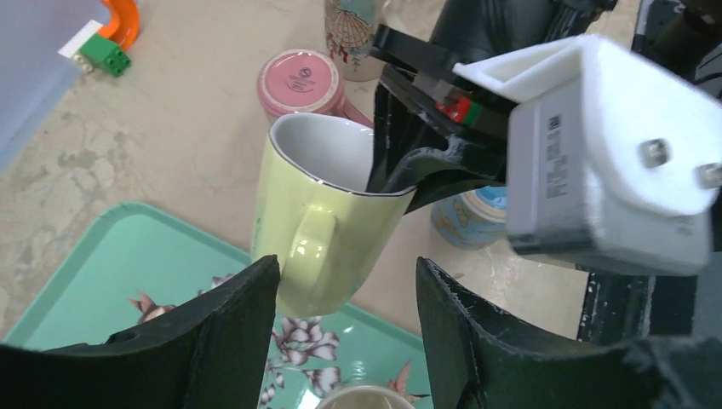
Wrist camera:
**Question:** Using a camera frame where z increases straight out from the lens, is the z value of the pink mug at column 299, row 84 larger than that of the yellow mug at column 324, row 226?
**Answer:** yes

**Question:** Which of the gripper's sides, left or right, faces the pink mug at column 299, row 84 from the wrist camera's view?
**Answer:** left

